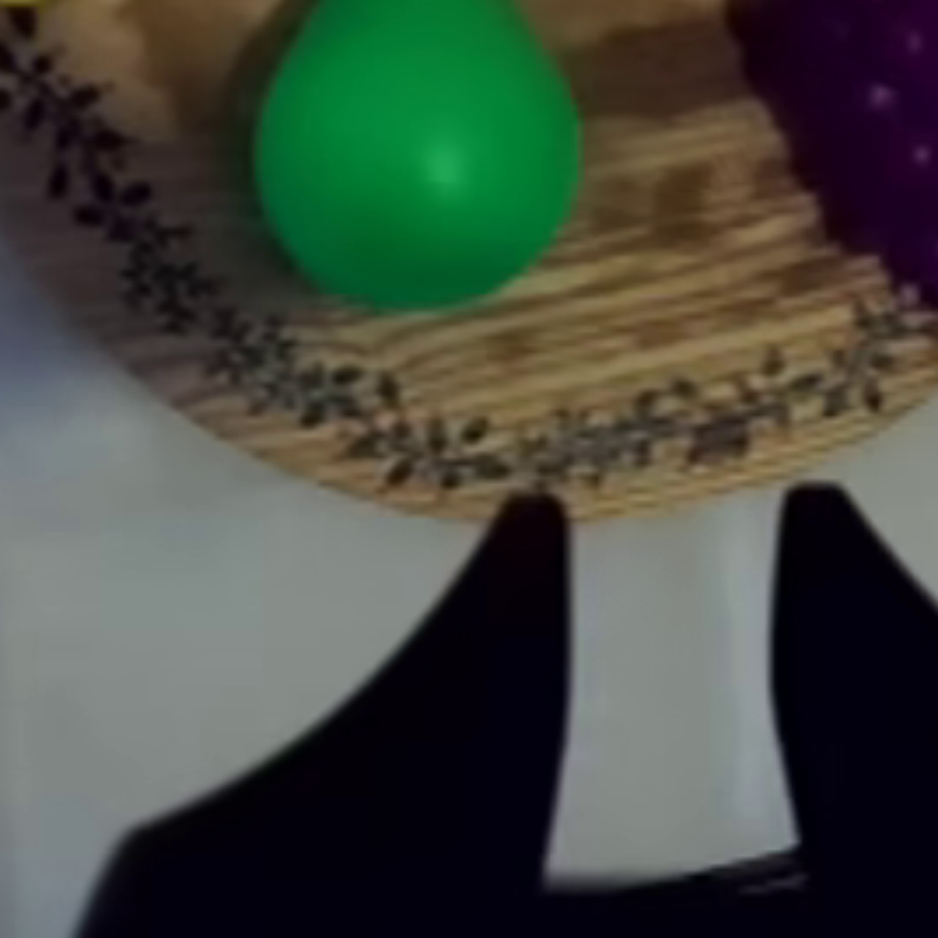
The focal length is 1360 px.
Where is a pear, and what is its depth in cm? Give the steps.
Location: (421, 117)
Endpoints: (292, 47), (575, 185)
Size in pixels = √((575 - 292)² + (185 - 47)²) = 315 px
True size ≈ 6.7 cm
Depth = focal length · true size / size in pixels = 1360 · 6.7 / 315 = 28.9 cm
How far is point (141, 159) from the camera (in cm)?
30.3
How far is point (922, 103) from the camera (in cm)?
30.3
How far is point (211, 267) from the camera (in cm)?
31.4
